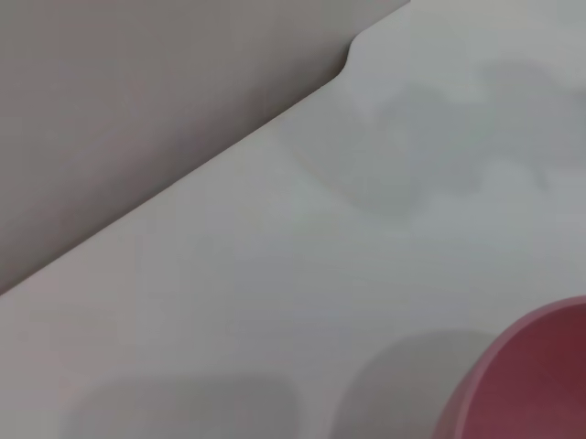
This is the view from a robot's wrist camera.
> Depth reading at the surface at (103, 204)?
[1] 58.4 cm
[2] 34.8 cm
2
> Is the surface at (328, 235) in excess of 20 cm from the lens?
[1] Yes
[2] No
1
> How far back from the lens is the surface at (492, 329)?
[1] 29.6 cm
[2] 49.9 cm
1
> Is it the case that the surface at (196, 353) lies farther from the camera than the surface at (274, 20)?
[1] Yes
[2] No
2
